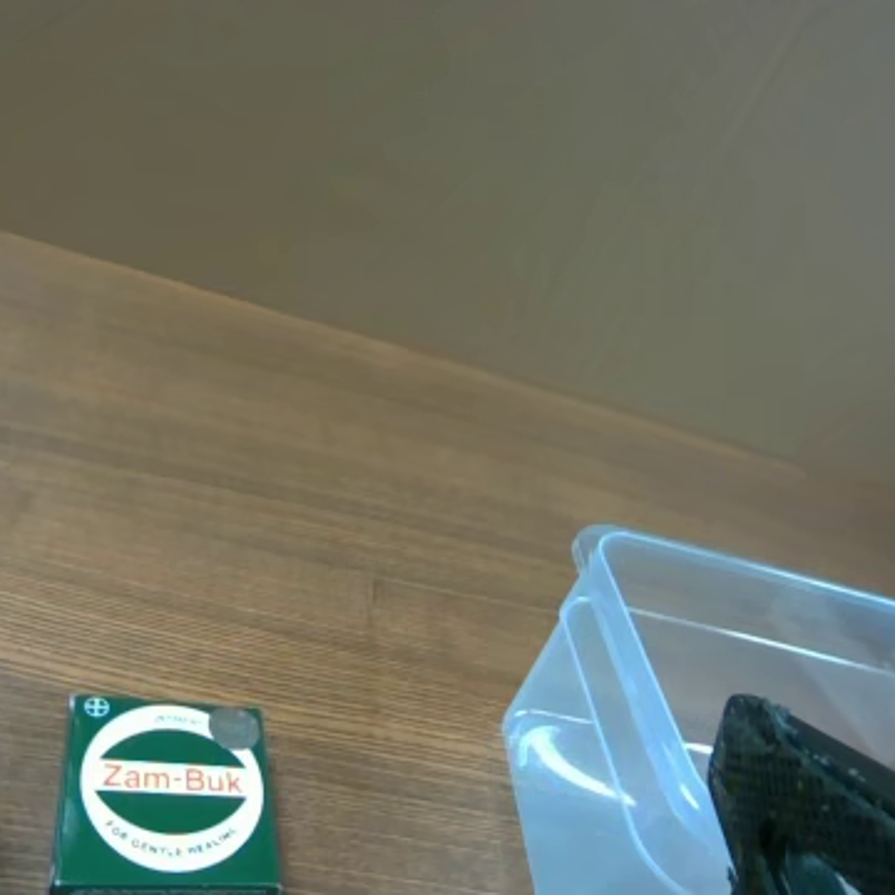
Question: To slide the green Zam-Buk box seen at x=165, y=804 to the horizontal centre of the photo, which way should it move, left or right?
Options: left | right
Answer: right

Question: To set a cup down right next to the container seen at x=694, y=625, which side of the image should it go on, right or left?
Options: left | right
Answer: right

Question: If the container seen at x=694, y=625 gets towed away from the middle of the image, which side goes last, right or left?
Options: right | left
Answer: left

